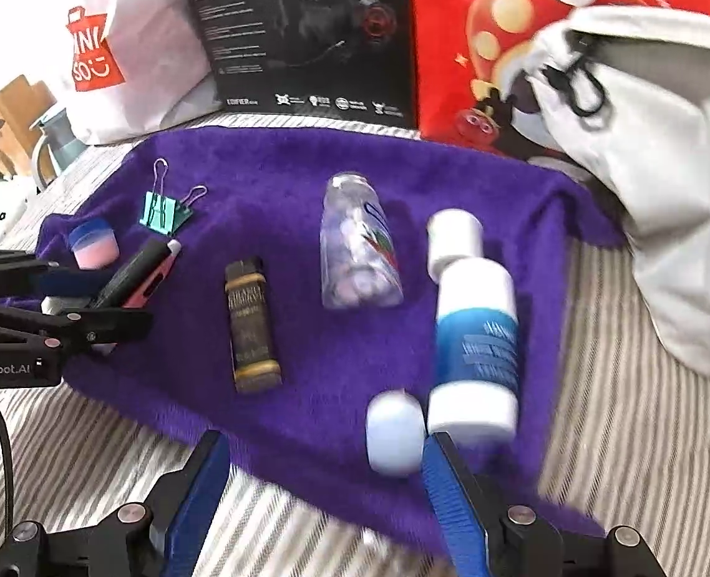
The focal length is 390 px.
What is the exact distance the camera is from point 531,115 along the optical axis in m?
0.229

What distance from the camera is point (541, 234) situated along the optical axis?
18.9 cm

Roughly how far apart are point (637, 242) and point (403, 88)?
0.209 m

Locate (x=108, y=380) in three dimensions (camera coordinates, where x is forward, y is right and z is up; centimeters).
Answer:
(14.9, -11.6, -4.0)

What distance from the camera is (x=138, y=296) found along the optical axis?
20.9 cm

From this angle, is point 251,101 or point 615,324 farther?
point 251,101

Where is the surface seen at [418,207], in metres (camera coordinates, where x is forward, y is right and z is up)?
(0.238, 0.041, 0.052)

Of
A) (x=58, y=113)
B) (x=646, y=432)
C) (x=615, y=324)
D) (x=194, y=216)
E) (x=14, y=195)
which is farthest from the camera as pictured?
(x=14, y=195)

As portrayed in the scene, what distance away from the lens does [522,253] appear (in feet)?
0.648

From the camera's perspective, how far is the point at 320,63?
29.1 cm

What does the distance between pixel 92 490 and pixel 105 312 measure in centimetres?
9.8

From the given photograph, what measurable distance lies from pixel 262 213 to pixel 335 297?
0.102 m

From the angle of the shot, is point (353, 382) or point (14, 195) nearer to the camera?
point (353, 382)

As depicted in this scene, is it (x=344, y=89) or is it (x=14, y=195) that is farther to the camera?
(x=14, y=195)

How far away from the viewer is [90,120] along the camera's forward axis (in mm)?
347

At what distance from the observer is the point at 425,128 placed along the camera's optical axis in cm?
29.2

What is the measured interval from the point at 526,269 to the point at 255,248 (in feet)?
0.520

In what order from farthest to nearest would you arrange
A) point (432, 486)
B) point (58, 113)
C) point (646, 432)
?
1. point (58, 113)
2. point (646, 432)
3. point (432, 486)

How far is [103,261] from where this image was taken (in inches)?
9.16

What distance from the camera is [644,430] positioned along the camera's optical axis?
145 mm

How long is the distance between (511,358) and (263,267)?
5.76 inches

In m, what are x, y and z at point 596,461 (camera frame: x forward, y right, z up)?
(0.141, 0.116, -0.076)

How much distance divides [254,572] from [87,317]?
0.143m
